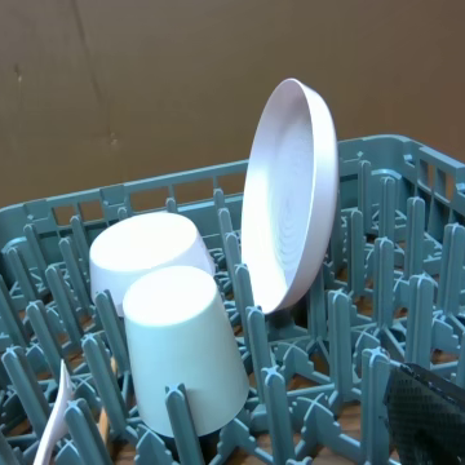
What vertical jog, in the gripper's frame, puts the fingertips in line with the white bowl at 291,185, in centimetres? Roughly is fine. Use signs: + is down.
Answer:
+4
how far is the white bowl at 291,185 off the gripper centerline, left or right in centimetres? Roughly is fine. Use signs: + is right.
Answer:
+8
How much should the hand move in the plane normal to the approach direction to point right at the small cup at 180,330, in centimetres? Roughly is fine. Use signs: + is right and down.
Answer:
[-1, +7]
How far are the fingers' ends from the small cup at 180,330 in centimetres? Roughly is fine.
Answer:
13
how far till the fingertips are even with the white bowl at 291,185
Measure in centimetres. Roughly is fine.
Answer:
27
